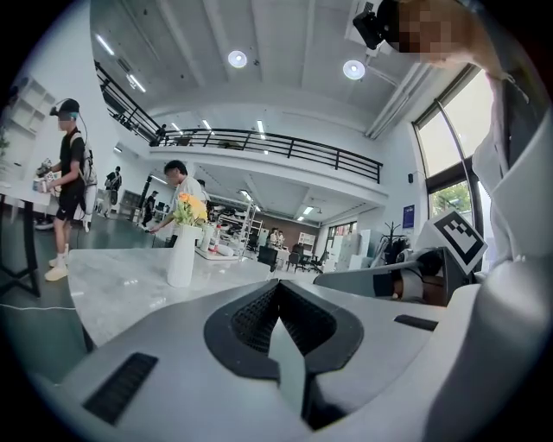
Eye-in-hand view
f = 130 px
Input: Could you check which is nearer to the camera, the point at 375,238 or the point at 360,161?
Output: point at 375,238
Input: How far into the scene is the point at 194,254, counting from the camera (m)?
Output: 0.84
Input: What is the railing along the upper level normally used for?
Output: Stopping people from falling
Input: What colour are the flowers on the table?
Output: Yellow and orange
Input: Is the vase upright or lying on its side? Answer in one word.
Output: Upright
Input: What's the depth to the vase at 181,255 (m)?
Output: 0.41
